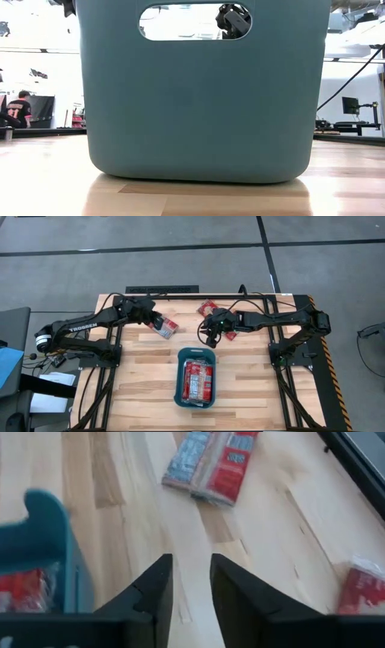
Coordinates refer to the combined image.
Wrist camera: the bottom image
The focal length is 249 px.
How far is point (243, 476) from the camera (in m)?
0.34
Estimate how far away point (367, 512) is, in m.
0.32
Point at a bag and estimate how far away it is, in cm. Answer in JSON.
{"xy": [213, 453], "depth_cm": 36.3}
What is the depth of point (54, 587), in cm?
22.9
